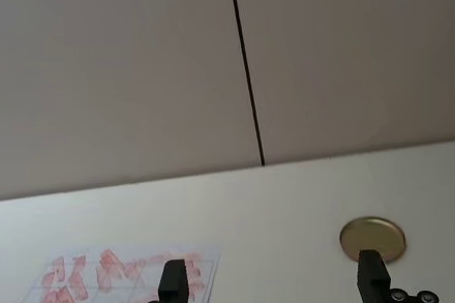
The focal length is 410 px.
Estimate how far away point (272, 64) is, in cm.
49.6
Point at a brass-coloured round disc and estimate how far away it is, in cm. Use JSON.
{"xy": [364, 234], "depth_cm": 42.1}
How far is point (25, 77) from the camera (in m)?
0.498
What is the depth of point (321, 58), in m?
0.492
